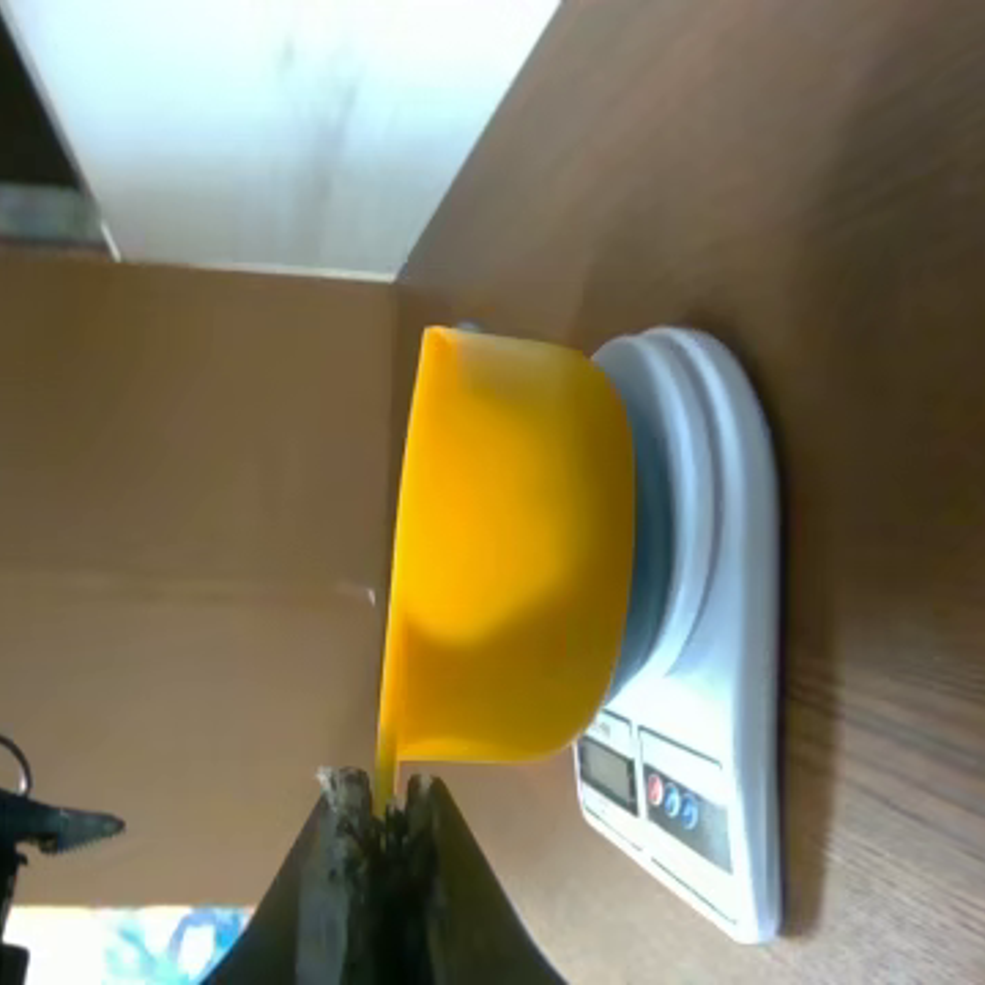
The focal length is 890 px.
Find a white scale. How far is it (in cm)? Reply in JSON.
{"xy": [677, 748], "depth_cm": 32.9}
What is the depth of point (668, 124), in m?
0.408
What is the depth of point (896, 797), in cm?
24.8
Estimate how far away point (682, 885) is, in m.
0.333
